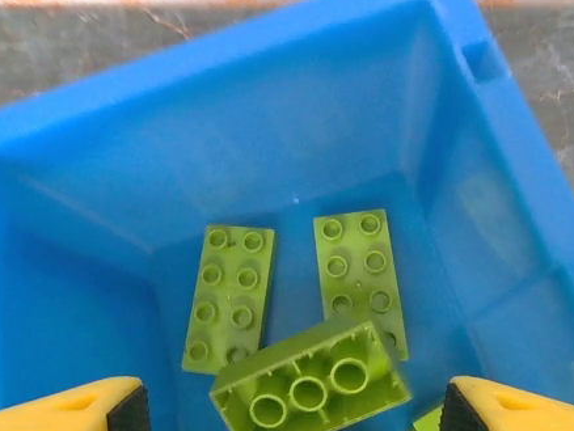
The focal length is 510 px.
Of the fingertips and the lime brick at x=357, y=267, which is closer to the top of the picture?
The lime brick at x=357, y=267
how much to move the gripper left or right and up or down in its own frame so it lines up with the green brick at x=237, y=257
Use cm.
2.5cm left, 4.4cm down
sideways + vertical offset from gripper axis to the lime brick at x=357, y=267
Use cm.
2.6cm right, 4.3cm down
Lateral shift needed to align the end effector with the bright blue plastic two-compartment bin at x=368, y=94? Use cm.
2.4cm right
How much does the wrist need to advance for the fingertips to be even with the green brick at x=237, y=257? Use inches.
4.8in
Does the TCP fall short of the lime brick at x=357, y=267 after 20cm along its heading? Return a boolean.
False
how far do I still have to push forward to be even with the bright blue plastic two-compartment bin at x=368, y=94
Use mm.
99mm
